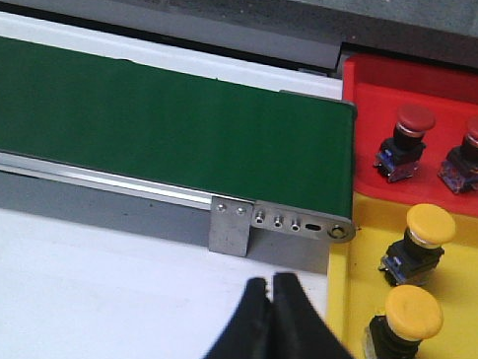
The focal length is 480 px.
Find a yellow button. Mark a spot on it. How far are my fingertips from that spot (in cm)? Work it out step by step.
Where the fingertips would meet: at (280, 314), depth ≈ 11.7 cm
Yellow button: at (414, 316), depth ≈ 31.4 cm
Forward = object depth − fingertip depth = 31.4 − 11.7 = 19.7 cm
Right of the fingertips ≈ 9.1 cm
Down from the fingertips ≈ 5.5 cm
Total distance = √(forward² + right² + down²) = √(19.7² + 9.1² + 5.5²) = 22.4 cm
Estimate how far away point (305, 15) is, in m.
0.575
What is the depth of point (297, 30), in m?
0.591
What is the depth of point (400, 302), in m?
0.320
